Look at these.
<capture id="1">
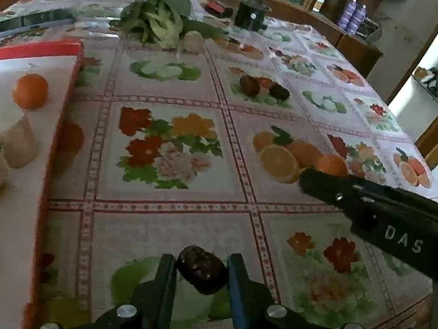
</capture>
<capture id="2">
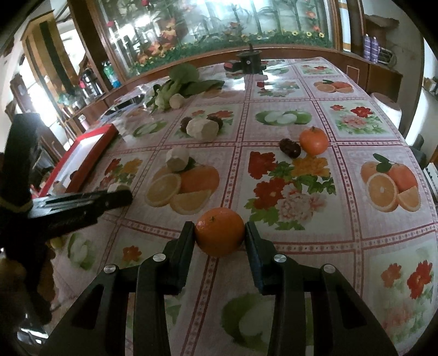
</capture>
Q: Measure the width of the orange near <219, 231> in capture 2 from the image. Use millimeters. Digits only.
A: 32
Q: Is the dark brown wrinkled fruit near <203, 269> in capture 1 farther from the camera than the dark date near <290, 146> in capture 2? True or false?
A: false
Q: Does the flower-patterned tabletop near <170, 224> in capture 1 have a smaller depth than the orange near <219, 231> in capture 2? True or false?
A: false
